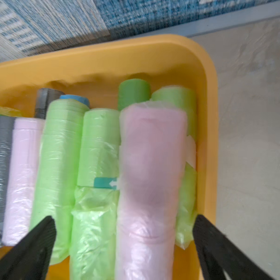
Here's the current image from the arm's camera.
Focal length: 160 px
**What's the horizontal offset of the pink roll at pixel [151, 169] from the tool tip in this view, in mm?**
With respect to the gripper tips, the lateral displacement of the pink roll at pixel [151, 169] is 20 millimeters to the right.

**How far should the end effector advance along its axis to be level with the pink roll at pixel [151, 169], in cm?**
The forward offset of the pink roll at pixel [151, 169] from the gripper's fingertips along the tool axis is 3.2 centimeters.

